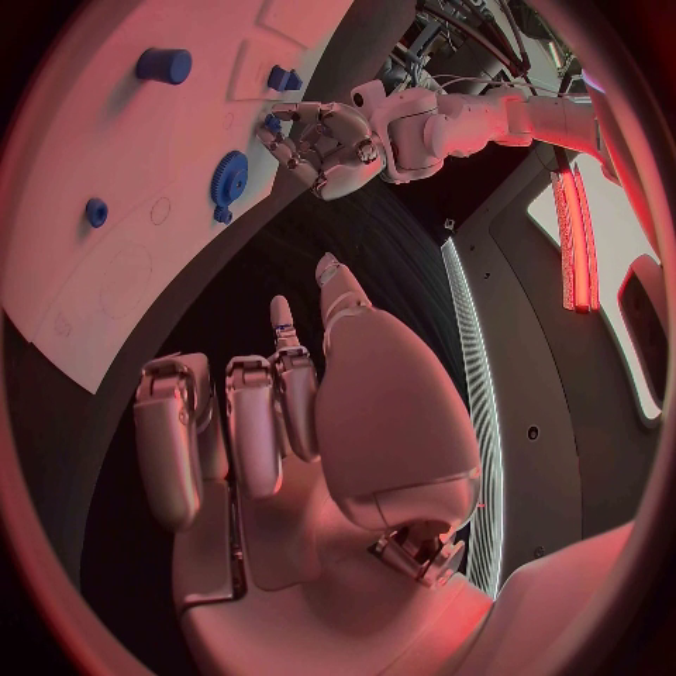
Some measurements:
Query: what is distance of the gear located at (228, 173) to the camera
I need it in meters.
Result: 0.168 m
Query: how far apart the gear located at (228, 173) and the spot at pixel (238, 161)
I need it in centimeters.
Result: 1.8 cm
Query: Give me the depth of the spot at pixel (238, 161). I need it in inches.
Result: 6.7 in
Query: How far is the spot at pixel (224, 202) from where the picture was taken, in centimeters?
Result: 18.7 cm
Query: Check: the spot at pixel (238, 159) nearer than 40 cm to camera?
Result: yes
